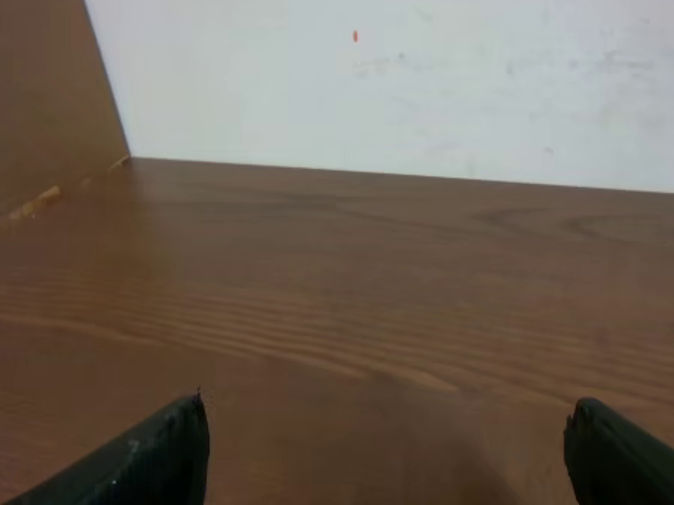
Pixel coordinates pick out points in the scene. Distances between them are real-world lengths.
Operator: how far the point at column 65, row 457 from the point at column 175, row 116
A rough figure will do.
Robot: 49 cm.
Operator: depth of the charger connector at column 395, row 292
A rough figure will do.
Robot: I can't see the charger connector here.
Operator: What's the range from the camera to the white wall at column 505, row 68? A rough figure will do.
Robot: 52 cm.
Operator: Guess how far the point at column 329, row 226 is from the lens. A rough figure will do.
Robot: 52 cm.
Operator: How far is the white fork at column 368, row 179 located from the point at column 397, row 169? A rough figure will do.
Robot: I don't see a white fork.
